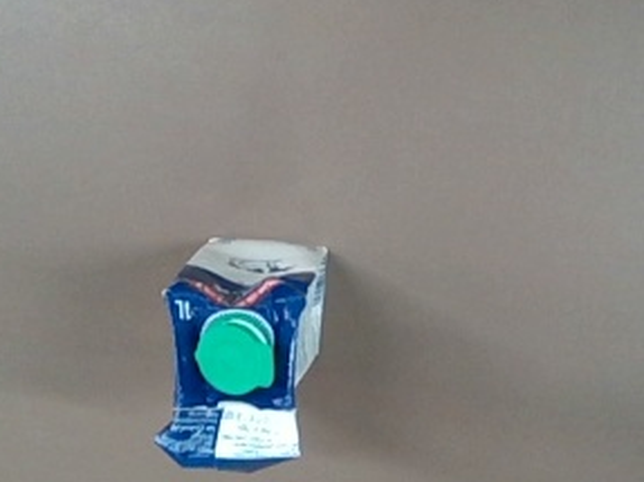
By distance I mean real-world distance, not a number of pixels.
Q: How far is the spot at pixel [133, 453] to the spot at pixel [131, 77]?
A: 0.242 meters
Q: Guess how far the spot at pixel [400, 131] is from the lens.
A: 0.539 meters
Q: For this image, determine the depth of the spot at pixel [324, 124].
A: 0.541 meters
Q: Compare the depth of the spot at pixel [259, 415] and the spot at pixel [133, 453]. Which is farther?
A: the spot at pixel [133, 453]
